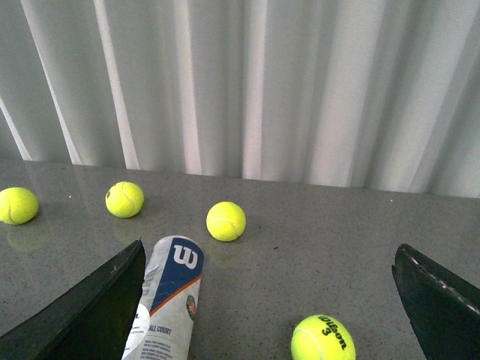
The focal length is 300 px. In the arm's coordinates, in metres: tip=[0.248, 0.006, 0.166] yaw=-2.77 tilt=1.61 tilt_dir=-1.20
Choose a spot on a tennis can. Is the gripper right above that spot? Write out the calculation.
Tennis can: pixel (171, 297)
Where the gripper would land: below the image
Error right in the image ~ -0.091 m
Error up in the image ~ 0.160 m
Image right, in the arm's axes = (cos(yaw), sin(yaw)) = (cos(-2.77), sin(-2.77)) = (-0.932, -0.363)
Image up, in the arm's axes = (-sin(yaw), cos(yaw)) = (0.363, -0.932)
Move = error right * image right + error up * image up = -0.091 * (-0.932, -0.363) + 0.160 * (0.363, -0.932) = (0.143, -0.116) m
Goal = tip + move = (0.248, 0.006) + (0.143, -0.116) = (0.391, -0.110) m
Distance to move = sqrt(0.143**2 + (-0.116)**2) = 0.184 m
Lined up (within 0.02 m)? 0.184 >= 0.02, so no
